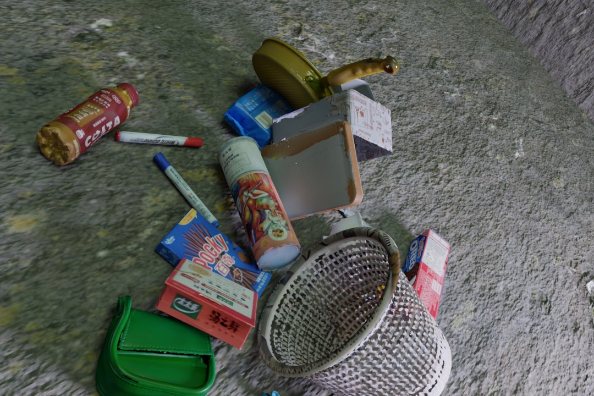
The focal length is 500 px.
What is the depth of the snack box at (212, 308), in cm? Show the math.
Opposite edges: (165, 280), (255, 324)
True span across the view ≈ 12.1 cm
Span in the image = sqrt((255 - 165)^2 + (324 - 280)^2) = 100 px
Distance = focal length * true span / span in the image = 500 * 12.1 / 100 = 60.5 cm
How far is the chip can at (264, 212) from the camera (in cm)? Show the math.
Opposite edges: (230, 139), (284, 267)
True span across the view ≈ 21.5 cm
Span in the image = sqrt((284 - 230)^2 + (267 - 139)^2) = 139 px
Distance = focal length * true span / span in the image = 500 * 21.5 / 139 = 77.3 cm
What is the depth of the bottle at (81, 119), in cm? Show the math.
Opposite edges: (42, 153), (137, 92)
True span across the view ≈ 16.3 cm
Span in the image = sqrt((137 - 42)^2 + (153 - 92)^2) = 113 px
Distance = focal length * true span / span in the image = 500 * 16.3 / 113 = 72.1 cm
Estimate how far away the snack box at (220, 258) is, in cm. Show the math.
Opposite edges: (174, 226), (258, 297)
True span across the view ≈ 15.6 cm
Span in the image = sqrt((258 - 174)^2 + (297 - 226)^2) = 110 px
Distance = focal length * true span / span in the image = 500 * 15.6 / 110 = 70.9 cm
